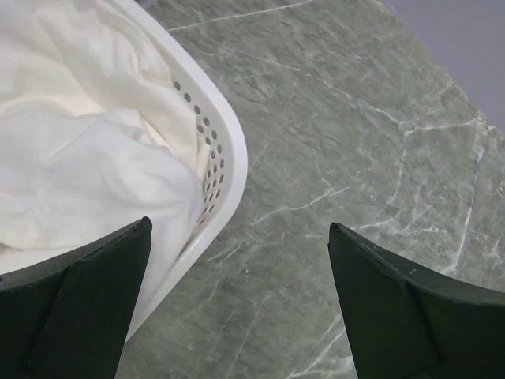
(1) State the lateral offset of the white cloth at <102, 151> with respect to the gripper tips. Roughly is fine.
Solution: left: 9 centimetres
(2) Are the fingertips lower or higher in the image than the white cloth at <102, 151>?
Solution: lower
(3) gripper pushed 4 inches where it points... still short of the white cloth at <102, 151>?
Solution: no
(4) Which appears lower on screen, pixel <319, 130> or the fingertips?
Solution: the fingertips
